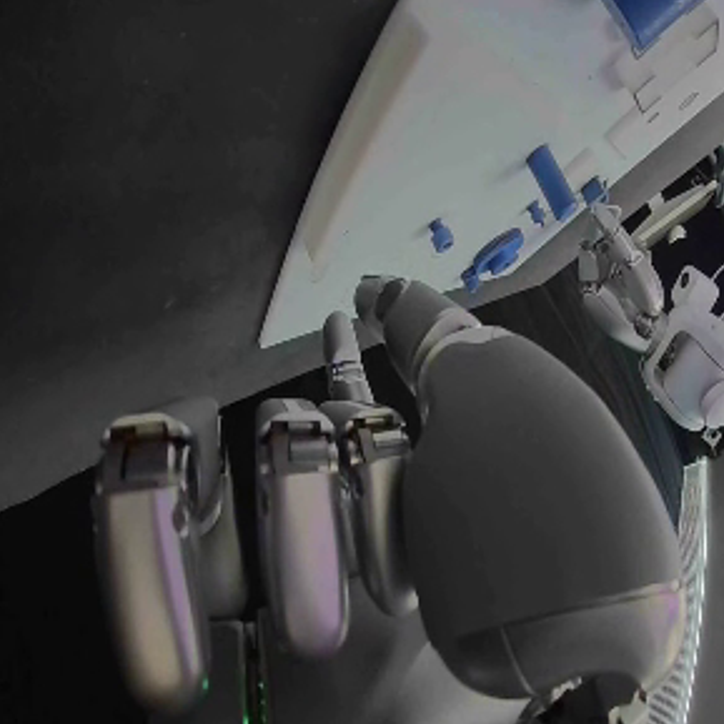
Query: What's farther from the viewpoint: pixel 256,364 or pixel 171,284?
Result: pixel 256,364
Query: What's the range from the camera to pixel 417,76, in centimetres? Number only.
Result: 9.0
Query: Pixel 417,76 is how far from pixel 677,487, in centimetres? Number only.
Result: 348.7
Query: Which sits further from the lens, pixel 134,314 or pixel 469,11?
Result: pixel 134,314
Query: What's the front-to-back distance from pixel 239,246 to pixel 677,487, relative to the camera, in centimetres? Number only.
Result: 187.0
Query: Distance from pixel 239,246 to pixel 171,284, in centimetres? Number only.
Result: 3.5
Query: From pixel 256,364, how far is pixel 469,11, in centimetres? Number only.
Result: 25.4
